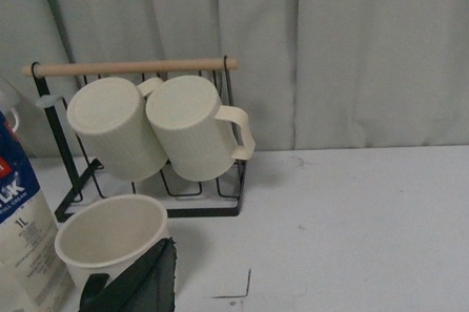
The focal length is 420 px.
How far forward along the gripper's pointing direction does the cup at (190, 120) sit relative to the gripper's fingertips?
[1] 0.29 metres
[2] 0.58 metres
-> [1]
L/R offset to the cup at (190, 120) from the tips?
[1] 0.11 metres to the left
[2] 0.11 metres to the right
-> [1]
